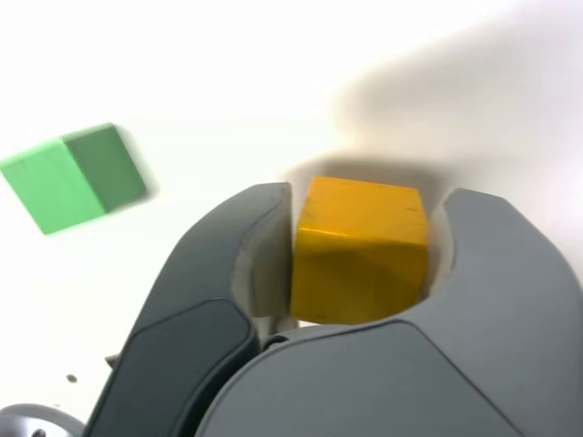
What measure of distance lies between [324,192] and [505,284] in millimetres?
74

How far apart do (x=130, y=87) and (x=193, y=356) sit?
16.1 centimetres

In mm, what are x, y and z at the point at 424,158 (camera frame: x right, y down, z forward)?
(69, -31, 180)

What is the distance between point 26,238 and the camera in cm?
22.7

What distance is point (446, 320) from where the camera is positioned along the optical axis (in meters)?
0.061

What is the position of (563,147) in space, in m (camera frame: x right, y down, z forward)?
(0.133, -0.035, 0.171)

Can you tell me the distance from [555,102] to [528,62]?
0.077 ft

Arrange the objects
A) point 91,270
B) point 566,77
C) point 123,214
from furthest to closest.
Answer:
point 91,270
point 123,214
point 566,77

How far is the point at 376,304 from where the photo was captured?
113mm

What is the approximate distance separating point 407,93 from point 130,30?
136 millimetres

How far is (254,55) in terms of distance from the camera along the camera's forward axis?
16.8cm

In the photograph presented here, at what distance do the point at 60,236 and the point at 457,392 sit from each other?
0.242 meters

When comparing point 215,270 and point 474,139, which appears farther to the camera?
point 474,139

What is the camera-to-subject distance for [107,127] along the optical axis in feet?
0.607

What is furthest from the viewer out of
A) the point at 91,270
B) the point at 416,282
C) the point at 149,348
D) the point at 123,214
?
the point at 91,270

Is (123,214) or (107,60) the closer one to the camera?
(107,60)

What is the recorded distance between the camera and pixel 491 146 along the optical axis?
174 mm

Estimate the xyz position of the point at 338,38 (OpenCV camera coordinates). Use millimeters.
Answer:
(23, -82, 161)

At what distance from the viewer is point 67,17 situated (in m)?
0.169

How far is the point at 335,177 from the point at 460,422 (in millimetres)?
149

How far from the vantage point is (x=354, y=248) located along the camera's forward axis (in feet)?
0.357

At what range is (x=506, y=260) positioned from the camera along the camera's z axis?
2.89 inches

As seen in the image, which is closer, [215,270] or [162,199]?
[215,270]
